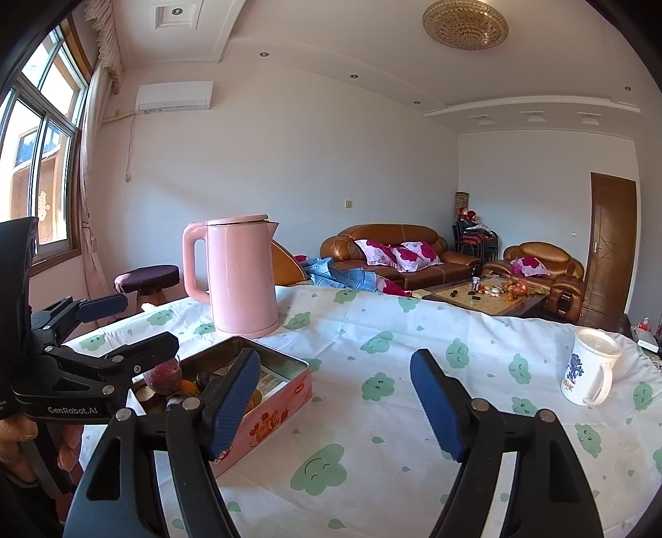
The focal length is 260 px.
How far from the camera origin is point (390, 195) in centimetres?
332.7

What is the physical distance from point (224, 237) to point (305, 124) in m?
2.721

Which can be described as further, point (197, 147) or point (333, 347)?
point (197, 147)

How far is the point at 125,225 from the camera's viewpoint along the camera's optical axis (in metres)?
1.757

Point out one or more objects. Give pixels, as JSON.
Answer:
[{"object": "white mug", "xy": [589, 368]}]

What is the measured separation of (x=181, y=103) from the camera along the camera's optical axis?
163.2 cm

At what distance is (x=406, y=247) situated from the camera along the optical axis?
9.803 ft

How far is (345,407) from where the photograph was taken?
0.958ft

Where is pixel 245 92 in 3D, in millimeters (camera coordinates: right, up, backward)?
(-954, 2071, -2019)

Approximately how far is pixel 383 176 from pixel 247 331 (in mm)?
3272

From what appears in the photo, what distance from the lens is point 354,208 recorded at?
120.99 inches

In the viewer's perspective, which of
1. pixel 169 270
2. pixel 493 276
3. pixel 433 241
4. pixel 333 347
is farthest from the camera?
pixel 433 241

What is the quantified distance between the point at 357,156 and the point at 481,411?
3327 millimetres

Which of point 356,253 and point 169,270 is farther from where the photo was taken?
point 356,253

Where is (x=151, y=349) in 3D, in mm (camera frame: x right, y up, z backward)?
(-109, -39, -119)

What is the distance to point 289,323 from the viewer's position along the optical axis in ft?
1.729

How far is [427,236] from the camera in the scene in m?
3.424

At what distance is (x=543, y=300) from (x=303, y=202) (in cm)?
265.1
